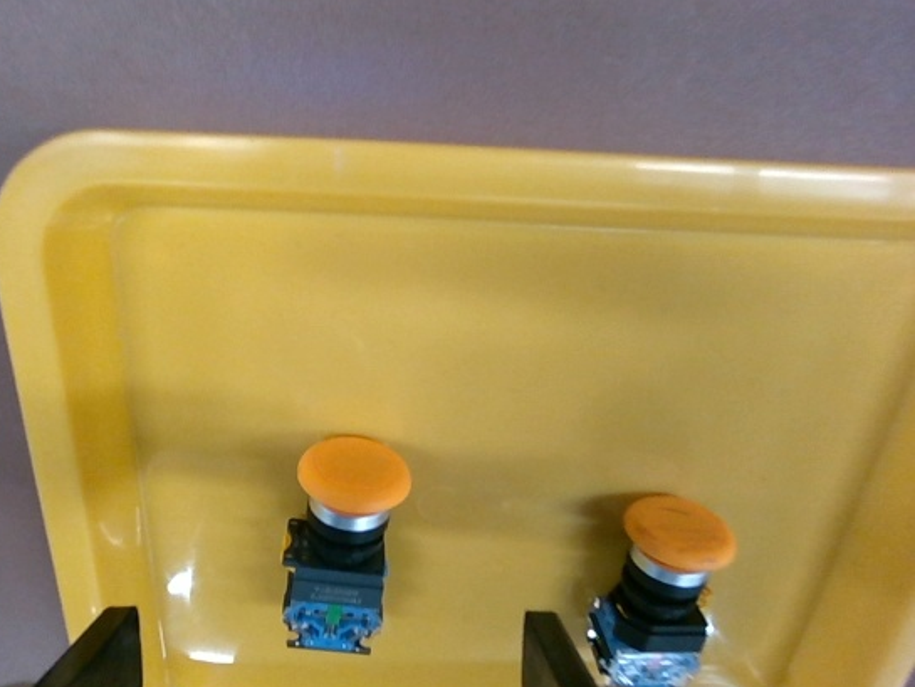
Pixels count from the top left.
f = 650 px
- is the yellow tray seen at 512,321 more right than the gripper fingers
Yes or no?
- Yes.
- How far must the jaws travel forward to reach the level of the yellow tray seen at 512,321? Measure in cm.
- 6.8 cm.
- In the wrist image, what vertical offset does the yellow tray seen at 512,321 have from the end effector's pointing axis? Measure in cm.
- Up by 7.6 cm.
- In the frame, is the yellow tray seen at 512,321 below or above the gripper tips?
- Above.
